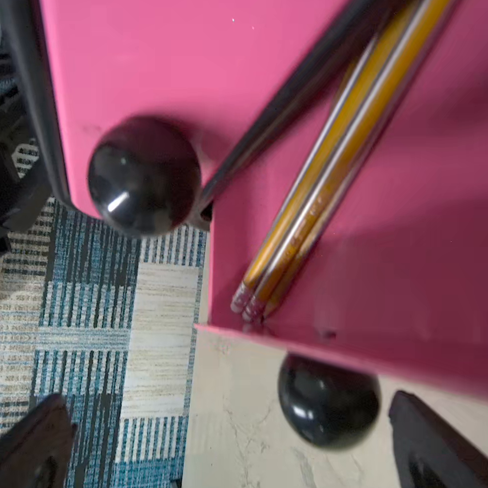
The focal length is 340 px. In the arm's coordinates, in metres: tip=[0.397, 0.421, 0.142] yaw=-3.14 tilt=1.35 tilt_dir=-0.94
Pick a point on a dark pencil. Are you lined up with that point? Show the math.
Dark pencil: pixel (315, 68)
Where the gripper would land if it went straight down: (290, 415)
Gap right in the image ≈ 0.058 m
Gap up in the image ≈ 0.065 m
Image right, in the arm's axes = (cos(yaw), sin(yaw)) = (cos(-3.14), sin(-3.14)) = (-1.000, -0.002)
Image up, in the arm's axes = (-sin(yaw), cos(yaw)) = (0.002, -1.000)
Move = gap right × image right + gap up × image up = 0.058 × (-1.000, -0.002) + 0.065 × (0.002, -1.000) = (-0.058, -0.065) m
Target = tip + move = (0.397, 0.421) + (-0.058, -0.065) = (0.339, 0.356) m
Length of the move = √((-0.058)² + (-0.065)²) = 0.087 m
Lined up (within 0.02 m)? 0.087 ≥ 0.02, so no
